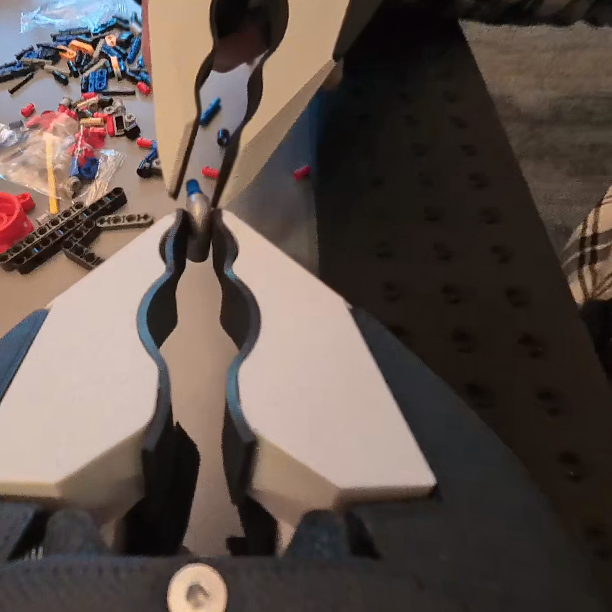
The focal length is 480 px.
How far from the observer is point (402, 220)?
0.757ft

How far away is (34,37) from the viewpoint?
332mm

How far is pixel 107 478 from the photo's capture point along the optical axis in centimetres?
6.4

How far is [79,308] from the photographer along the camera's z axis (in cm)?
8.7

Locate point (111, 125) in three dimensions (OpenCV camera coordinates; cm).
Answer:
(-12.4, -11.6, 27.7)

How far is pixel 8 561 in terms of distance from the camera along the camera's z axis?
0.171ft

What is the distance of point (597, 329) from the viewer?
23.9 centimetres

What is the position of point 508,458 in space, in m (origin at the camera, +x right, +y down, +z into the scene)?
(0.027, 0.021, 0.077)

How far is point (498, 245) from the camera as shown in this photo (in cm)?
22.8

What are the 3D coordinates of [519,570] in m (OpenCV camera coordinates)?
(0.023, 0.030, 0.064)

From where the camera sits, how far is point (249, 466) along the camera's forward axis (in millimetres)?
73

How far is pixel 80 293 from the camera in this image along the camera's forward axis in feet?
0.298
